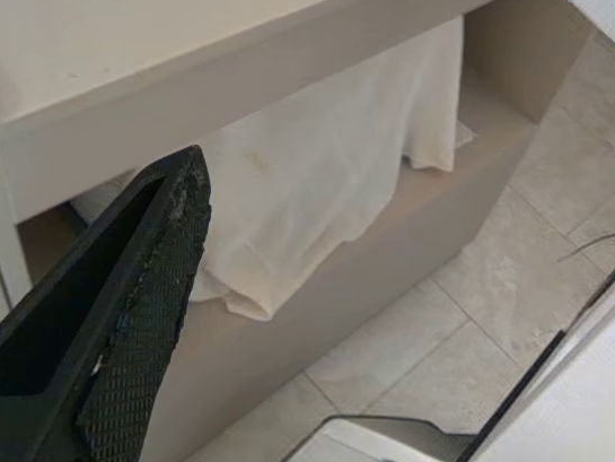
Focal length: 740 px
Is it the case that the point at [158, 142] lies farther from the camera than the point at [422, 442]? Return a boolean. false
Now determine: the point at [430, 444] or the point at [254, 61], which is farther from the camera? the point at [430, 444]
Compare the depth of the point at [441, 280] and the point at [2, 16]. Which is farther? the point at [441, 280]
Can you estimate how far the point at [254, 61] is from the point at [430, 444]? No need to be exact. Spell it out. seventy-five centimetres
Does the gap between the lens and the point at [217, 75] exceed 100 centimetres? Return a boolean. false
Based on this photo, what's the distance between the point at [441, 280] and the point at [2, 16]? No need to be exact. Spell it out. one hundred seventeen centimetres
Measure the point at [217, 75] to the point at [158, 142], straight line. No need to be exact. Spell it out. six centimetres
